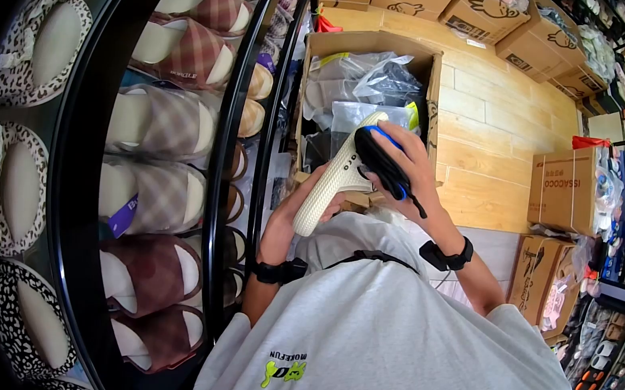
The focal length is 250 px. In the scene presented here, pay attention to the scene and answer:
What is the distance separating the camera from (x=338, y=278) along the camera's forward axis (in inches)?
14.12

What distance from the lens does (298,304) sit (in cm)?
30.8

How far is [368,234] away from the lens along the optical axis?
50.1 cm

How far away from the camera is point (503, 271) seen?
4.671 ft

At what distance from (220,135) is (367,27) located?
175.7cm

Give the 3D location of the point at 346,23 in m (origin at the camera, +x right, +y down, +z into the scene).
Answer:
(0.212, -1.296, 1.514)

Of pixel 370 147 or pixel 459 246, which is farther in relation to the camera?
pixel 459 246

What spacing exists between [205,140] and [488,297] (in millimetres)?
557

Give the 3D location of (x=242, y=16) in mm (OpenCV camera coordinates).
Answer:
(-137, -314, 338)

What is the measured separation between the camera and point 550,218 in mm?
1195

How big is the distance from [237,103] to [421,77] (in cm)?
72.5

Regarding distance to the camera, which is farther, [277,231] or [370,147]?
[277,231]

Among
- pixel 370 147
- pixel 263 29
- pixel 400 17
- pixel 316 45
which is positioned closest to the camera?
pixel 370 147

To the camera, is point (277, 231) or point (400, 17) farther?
point (400, 17)

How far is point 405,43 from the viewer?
2.241ft

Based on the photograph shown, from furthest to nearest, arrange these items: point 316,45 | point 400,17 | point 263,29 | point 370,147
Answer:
point 400,17 → point 316,45 → point 263,29 → point 370,147

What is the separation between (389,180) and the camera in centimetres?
31.4

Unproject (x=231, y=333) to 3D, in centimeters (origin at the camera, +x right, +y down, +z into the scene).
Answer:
(-12.7, 20.3, 30.8)

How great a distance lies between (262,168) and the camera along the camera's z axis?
611 millimetres

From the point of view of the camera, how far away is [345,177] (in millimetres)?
353

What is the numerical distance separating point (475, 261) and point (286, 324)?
0.328 m

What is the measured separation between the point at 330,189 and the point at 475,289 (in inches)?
12.63

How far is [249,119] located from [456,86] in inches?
66.11
